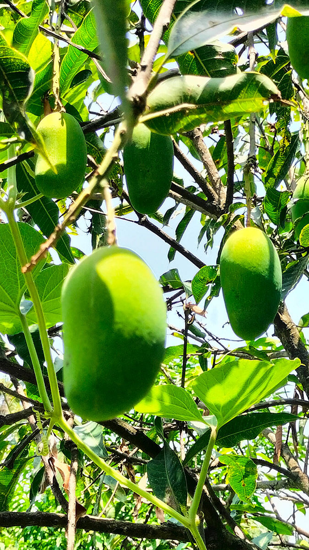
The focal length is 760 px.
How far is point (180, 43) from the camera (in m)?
0.484
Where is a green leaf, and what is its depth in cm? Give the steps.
Position in the image: (205, 100)
Edges: (144, 113), (276, 87)
Span in the image = sqrt((276 - 144)^2 + (113 - 87)^2) = 135 px
Actual span ≈ 8.6 cm
Distance = focal length * actual span / span in the image = 760 * 8.6 / 135 = 48.4 cm
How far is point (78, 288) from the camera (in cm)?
46.2
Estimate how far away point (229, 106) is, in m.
0.485
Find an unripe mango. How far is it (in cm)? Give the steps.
Position in the image: (111, 332)
Edges: (104, 420), (117, 248)
Span in the image = sqrt((117 - 104)^2 + (420 - 248)^2) = 172 px
Actual span ≈ 10.2 cm
Distance = focal length * actual span / span in the image = 760 * 10.2 / 172 = 45.1 cm
